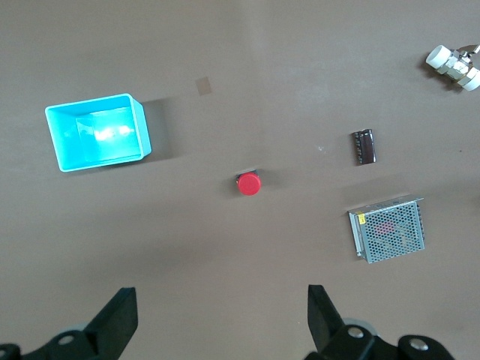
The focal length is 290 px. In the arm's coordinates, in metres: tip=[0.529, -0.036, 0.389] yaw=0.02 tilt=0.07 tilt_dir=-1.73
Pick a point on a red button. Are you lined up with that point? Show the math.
Red button: pixel (248, 184)
Spot straight below the gripper: (238, 188)
Offset right in the image ≈ 0.017 m
Offset up in the image ≈ 0.008 m
Image right, in the arm's axes = (cos(yaw), sin(yaw)) = (cos(0.02), sin(0.02)) = (1.000, 0.020)
Image up, in the arm's axes = (-sin(yaw), cos(yaw)) = (-0.020, 1.000)
Move = offset right * image right + offset up * image up = 0.017 * (1.000, 0.020) + 0.008 * (-0.020, 1.000) = (0.017, 0.008) m
Target = tip + move = (0.529, -0.036) + (0.017, 0.008) = (0.546, -0.028) m
Length of the move = sqrt(0.017^2 + 0.008^2) = 0.019 m
Lined up (within 0.02 m)? 0.019 < 0.02, so yes
